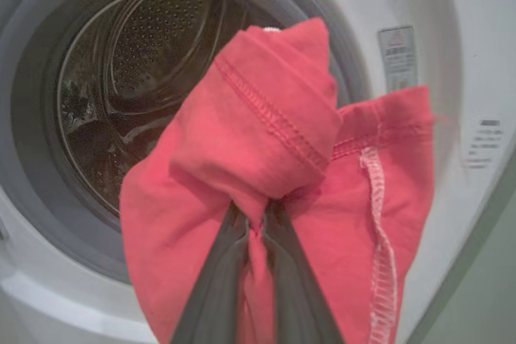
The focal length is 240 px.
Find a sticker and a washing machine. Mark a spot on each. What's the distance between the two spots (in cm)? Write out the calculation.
Sticker: at (398, 61), depth ≈ 18.3 cm
Washing machine: at (29, 56), depth ≈ 17.4 cm
Difference in the image plane ≈ 28.2 cm
Depth difference = 18.3 - 17.4 = 0.9 cm
Distance = sqrt(difference in the image plane^2 + depth difference^2) = sqrt(28.2^2 + 0.9^2) = 28.2 cm
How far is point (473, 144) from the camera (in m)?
0.20
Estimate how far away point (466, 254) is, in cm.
28.3
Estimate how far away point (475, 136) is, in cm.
19.8
